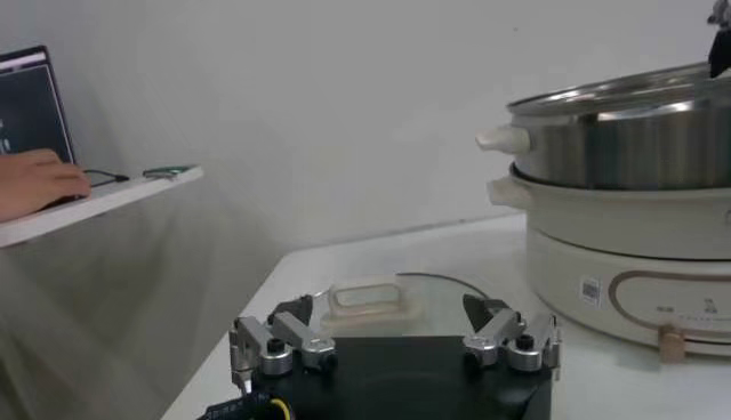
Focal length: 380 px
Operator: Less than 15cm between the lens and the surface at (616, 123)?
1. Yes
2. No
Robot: 2. No
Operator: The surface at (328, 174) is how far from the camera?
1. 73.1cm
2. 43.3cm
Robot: 1. 73.1cm
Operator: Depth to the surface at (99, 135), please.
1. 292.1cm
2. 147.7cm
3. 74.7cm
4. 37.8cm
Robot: 3. 74.7cm
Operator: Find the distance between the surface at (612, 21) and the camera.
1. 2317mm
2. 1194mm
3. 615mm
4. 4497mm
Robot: 3. 615mm
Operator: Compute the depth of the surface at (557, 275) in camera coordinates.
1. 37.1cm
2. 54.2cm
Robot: 1. 37.1cm
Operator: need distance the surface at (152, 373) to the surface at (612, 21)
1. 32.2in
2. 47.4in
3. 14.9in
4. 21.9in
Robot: 2. 47.4in
